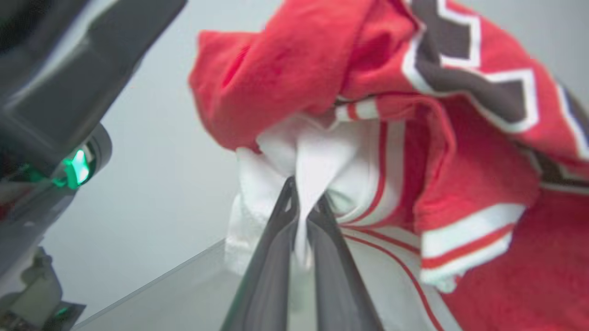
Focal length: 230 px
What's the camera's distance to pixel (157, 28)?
about 8.0 cm
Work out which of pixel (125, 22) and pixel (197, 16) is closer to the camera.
pixel (125, 22)
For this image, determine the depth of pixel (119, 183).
about 51.2 cm
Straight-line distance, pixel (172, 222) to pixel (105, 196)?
about 17.3 cm
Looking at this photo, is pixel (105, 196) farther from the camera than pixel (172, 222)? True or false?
false
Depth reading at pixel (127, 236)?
about 53.3 cm
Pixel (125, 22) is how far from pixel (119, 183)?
about 56.3 cm
